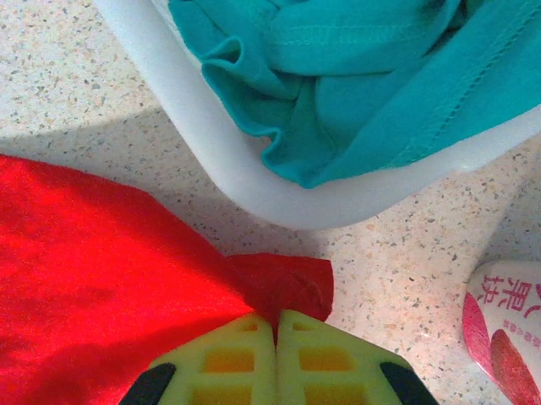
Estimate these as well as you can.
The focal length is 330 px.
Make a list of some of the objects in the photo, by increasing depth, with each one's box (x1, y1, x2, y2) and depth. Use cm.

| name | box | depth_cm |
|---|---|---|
| white plastic basket | [95, 0, 541, 230] | 9.9 |
| teal cloth | [169, 0, 541, 188] | 11.9 |
| white and pink container | [463, 261, 541, 405] | 15.5 |

